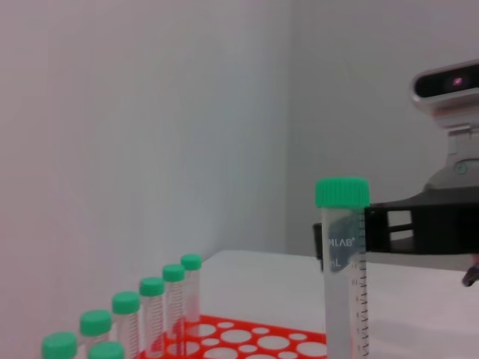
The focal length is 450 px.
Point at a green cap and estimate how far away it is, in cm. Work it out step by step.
Position in the image: (58, 345)
Edge pixels: (42, 345), (76, 345)
Span in the image = 76 - 42 = 34 px
Real span: about 2.1 cm
Distance from the camera = focal length * real span / span in the image = 450 * 2.1 / 34 = 27.8 cm
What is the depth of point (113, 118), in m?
0.572
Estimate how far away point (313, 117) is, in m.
1.288
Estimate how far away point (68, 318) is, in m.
0.512
